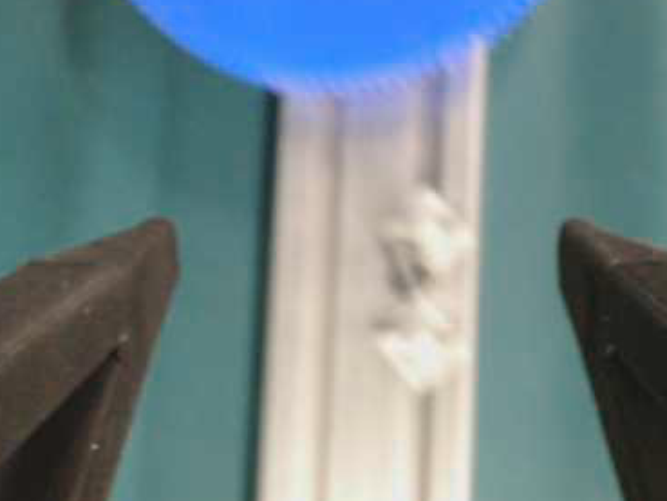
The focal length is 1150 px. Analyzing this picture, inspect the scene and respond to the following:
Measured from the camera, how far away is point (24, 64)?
1.255ft

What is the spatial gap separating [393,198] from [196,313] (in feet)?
0.24

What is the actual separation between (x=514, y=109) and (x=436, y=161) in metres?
0.04

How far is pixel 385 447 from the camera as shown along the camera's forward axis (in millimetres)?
346

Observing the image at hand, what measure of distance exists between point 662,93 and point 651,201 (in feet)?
0.12

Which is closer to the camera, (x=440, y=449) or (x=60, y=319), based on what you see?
(x=60, y=319)

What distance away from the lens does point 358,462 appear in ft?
1.14

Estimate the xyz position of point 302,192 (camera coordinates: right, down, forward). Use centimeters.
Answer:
(-0.9, -1.8, 35.6)

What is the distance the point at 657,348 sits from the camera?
0.407 ft

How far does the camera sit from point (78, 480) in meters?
0.13

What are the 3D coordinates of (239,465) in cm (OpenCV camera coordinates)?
(-2.9, 6.6, 36.0)

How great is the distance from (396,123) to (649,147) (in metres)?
0.08

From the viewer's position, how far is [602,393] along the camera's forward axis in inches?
5.76

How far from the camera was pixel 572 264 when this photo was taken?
0.512ft

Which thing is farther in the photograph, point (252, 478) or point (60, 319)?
point (252, 478)

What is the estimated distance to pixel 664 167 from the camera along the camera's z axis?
35.7 cm

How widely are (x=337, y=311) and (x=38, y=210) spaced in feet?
0.34

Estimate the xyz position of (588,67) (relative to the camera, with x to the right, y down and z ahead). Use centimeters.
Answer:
(8.2, -5.9, 36.3)

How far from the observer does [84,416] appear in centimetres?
13.9

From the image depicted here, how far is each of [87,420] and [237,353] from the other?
225mm

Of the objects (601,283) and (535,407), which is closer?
(601,283)
